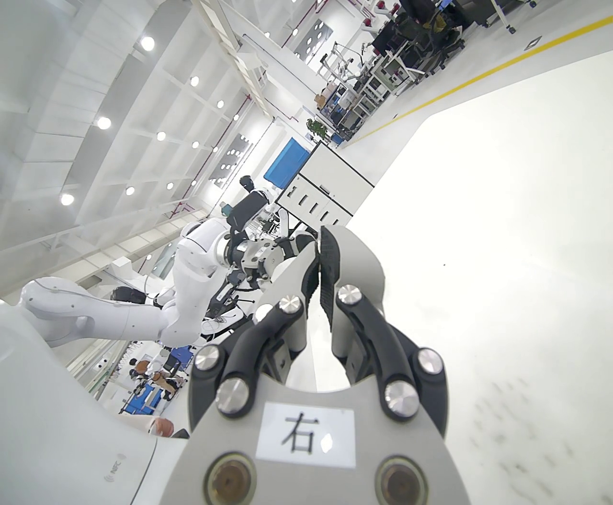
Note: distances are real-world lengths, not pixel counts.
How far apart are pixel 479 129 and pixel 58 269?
19.191ft

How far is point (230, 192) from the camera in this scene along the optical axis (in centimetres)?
593.7

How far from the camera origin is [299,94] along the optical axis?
4.908m

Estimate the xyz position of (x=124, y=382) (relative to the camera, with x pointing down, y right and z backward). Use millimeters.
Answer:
(2746, -3548, -4187)

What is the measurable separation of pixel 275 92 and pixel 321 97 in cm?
133.9

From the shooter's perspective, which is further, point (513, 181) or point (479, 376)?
point (513, 181)

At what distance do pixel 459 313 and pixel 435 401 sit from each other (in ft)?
0.693

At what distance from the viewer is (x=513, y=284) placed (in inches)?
7.81

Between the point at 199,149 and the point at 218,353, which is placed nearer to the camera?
the point at 218,353

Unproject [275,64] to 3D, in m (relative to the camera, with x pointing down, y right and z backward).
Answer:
(-3.717, -0.655, -4.669)

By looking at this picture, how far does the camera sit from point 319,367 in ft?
1.299

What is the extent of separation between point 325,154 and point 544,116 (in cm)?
205.7

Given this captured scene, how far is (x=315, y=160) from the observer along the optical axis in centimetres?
218.6

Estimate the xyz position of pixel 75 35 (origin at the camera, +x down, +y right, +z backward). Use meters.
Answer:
(-2.145, -2.405, -2.023)

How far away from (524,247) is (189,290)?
54.0 centimetres

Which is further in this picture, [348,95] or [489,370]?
[348,95]

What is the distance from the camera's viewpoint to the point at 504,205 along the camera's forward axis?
25.3 centimetres

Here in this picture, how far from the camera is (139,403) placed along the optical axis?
415.8 centimetres

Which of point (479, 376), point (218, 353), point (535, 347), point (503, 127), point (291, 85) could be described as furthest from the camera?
point (291, 85)

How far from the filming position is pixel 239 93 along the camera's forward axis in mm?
5558

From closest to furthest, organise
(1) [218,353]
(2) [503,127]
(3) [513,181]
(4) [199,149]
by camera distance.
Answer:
(1) [218,353]
(3) [513,181]
(2) [503,127]
(4) [199,149]

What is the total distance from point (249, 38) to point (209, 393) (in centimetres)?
576.9

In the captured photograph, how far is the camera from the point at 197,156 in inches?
224.89
